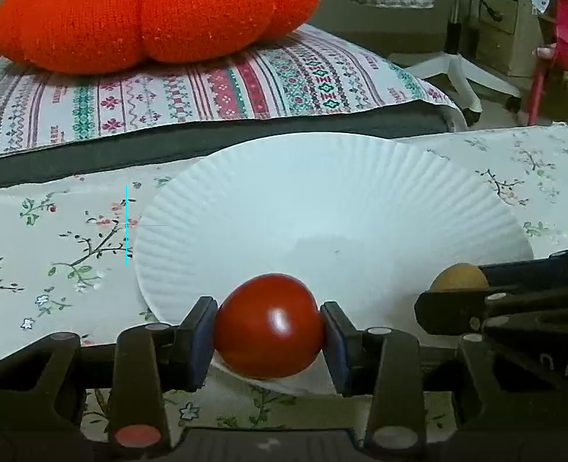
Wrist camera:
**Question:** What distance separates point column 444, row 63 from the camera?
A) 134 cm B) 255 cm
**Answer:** A) 134 cm

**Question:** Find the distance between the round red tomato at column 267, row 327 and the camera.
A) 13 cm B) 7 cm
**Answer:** A) 13 cm

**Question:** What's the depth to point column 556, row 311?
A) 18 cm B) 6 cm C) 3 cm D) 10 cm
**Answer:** D) 10 cm

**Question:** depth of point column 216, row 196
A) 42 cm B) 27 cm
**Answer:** B) 27 cm

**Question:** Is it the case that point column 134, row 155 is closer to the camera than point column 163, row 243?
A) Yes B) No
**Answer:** B) No

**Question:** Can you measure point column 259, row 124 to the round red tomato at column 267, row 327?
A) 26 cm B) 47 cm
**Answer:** A) 26 cm

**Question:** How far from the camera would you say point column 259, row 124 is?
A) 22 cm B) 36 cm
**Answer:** B) 36 cm

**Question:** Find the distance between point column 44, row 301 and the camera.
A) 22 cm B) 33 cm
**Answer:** A) 22 cm

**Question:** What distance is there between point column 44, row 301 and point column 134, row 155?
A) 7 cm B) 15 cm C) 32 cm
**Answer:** B) 15 cm

